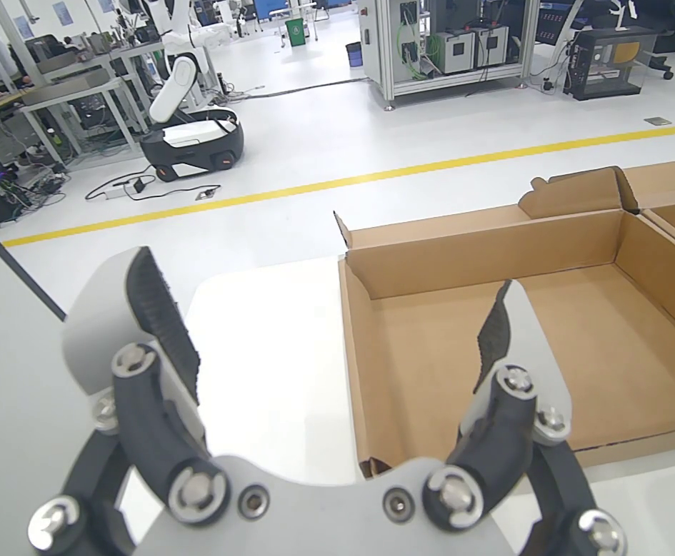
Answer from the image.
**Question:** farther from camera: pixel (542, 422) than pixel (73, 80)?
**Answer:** Nope

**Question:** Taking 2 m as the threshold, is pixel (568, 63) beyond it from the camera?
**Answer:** Yep

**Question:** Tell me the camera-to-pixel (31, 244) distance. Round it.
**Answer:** 2.1 m

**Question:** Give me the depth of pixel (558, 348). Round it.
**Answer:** 0.3 m

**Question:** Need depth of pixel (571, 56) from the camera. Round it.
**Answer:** 2.4 m

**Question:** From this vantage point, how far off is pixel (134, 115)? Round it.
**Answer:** 3.1 m

